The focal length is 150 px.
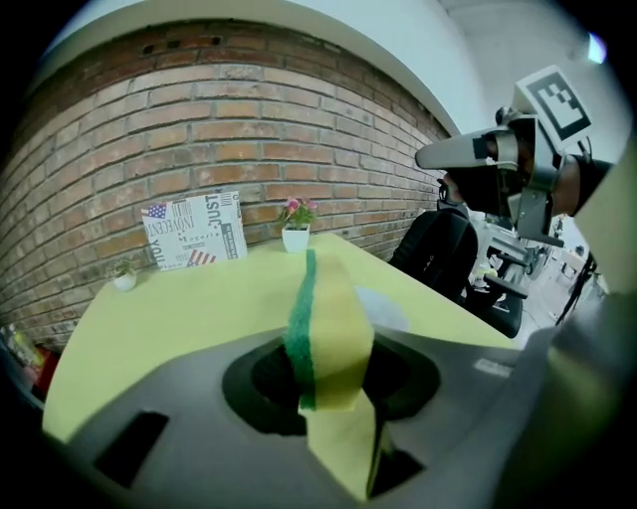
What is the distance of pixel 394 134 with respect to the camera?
0.551 metres

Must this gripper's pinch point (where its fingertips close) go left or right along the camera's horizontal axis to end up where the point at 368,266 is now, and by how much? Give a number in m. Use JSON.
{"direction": "right", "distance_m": 0.106}

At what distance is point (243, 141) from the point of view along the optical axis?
31.3 cm

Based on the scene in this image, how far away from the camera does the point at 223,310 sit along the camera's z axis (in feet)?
0.729

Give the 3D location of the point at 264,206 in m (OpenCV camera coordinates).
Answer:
(-0.173, -0.138, 0.417)

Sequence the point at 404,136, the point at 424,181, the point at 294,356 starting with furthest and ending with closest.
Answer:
the point at 424,181, the point at 404,136, the point at 294,356

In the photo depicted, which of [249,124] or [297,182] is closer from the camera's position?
[249,124]

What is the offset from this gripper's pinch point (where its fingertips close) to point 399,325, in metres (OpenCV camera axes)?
(0.107, 0.056, 0.088)

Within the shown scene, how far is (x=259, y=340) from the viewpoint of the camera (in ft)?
0.263

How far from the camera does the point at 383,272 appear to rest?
33.6 centimetres

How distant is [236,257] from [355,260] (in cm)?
32.2

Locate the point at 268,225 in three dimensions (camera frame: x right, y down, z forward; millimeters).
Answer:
(-169, -86, 447)

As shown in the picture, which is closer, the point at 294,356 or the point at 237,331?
the point at 294,356

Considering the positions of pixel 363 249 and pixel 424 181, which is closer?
pixel 363 249

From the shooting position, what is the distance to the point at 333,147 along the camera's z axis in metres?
0.448

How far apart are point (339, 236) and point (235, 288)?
45.3 centimetres

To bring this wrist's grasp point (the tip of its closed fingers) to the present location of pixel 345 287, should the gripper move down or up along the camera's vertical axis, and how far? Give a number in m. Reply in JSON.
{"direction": "up", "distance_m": 0.029}

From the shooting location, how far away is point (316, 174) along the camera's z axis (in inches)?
18.08

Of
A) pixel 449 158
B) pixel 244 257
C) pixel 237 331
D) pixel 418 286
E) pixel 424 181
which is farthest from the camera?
pixel 424 181

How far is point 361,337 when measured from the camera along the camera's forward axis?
7.3 centimetres

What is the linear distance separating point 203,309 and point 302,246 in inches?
10.92

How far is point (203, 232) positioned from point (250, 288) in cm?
19.5

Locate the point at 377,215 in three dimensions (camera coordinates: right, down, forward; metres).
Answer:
(0.270, -0.185, 0.703)

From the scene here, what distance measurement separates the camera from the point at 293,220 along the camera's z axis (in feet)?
1.265

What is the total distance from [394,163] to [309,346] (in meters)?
0.816

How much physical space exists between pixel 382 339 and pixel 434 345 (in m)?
0.029

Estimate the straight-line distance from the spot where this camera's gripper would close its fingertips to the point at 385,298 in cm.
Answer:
17.5
